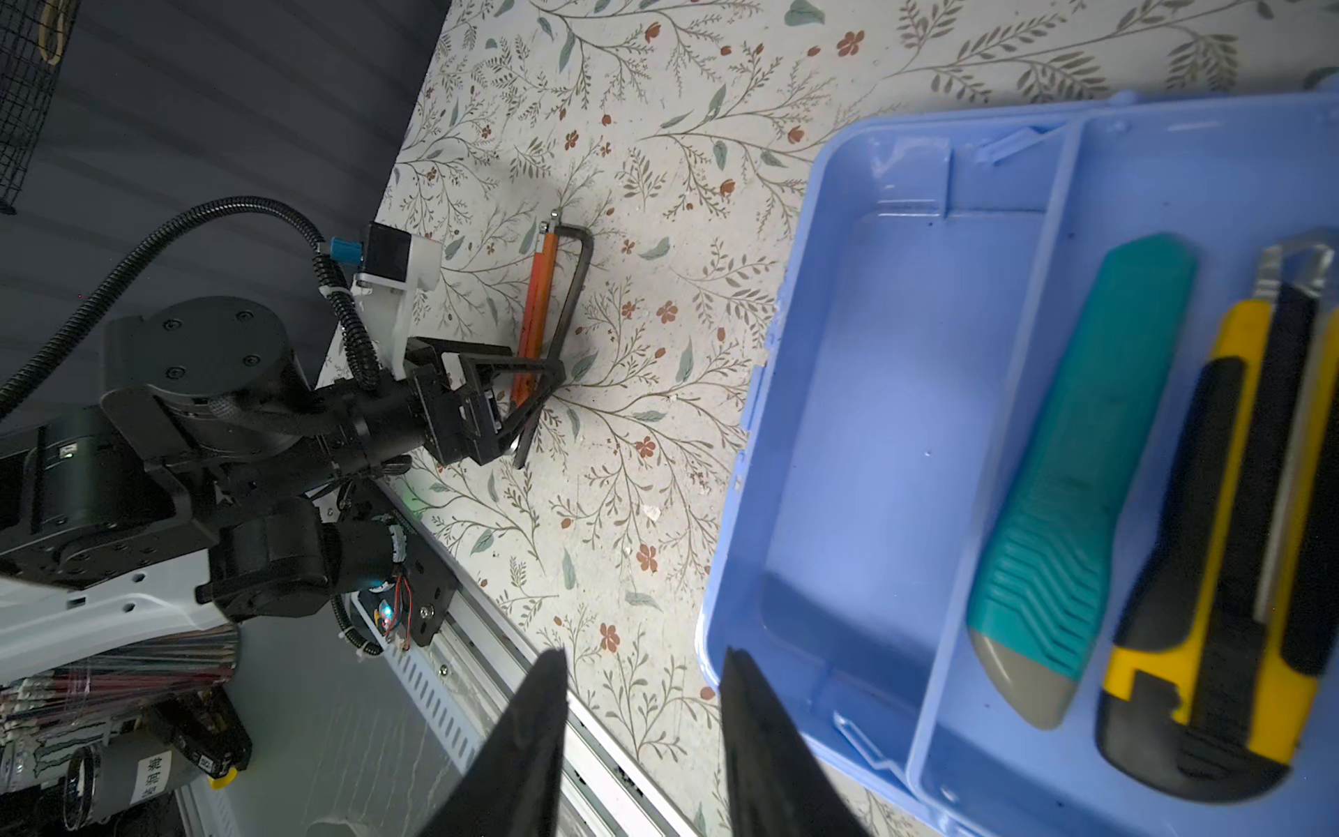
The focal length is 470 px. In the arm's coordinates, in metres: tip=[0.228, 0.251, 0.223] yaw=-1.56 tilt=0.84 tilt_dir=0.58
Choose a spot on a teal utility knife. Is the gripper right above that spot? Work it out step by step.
Teal utility knife: at (1087, 471)
Going straight down, the gripper lands at: (827, 569)
Offset right in the image: about 0.101 m
Offset up in the image: about 0.042 m
Image right, in the arm's axes = (cos(yaw), sin(yaw)) = (cos(-1.56), sin(-1.56)) = (0.011, -1.000)
Image up, in the arm's axes = (-sin(yaw), cos(yaw)) = (1.000, 0.011)
Move = offset right * image right + offset up * image up = 0.101 * (0.011, -1.000) + 0.042 * (1.000, 0.011) = (0.043, -0.101) m
Target = tip + move = (0.228, 0.251) + (0.043, -0.101) = (0.271, 0.150) m
Distance to move = sqrt(0.043^2 + (-0.101)^2) = 0.110 m
Lined up (within 0.02 m)? 0.110 >= 0.02, so no
